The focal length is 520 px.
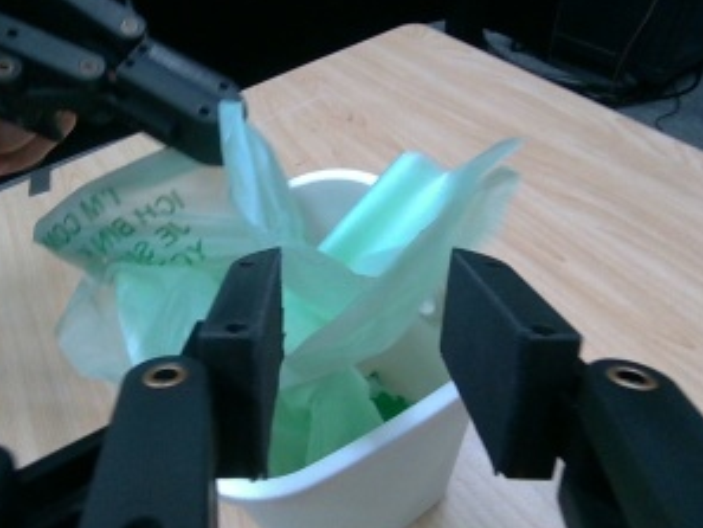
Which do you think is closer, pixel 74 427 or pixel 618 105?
pixel 74 427

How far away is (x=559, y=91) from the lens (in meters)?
0.555

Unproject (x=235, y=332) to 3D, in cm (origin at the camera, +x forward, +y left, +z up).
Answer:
(7.0, 1.6, -1.0)

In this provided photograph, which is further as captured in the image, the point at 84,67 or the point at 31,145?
the point at 31,145

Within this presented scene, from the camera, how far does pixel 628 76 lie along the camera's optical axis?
1571mm

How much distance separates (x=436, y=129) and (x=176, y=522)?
0.518 metres

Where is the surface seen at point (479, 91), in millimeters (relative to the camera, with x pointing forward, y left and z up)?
(569, -137, 187)

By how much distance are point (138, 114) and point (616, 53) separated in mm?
1676

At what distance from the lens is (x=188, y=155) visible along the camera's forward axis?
0.172 metres

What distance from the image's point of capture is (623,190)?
44.5cm

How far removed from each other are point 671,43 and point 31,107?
66.96 inches

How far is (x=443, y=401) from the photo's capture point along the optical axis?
16.0 cm

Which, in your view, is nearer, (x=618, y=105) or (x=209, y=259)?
(x=209, y=259)

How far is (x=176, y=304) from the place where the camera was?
0.194m

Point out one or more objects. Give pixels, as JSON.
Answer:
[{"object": "bag", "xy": [346, 280]}, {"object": "bin", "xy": [370, 484]}]

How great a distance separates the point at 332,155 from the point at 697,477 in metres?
0.479

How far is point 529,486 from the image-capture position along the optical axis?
288mm

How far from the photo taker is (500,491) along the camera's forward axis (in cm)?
28.8
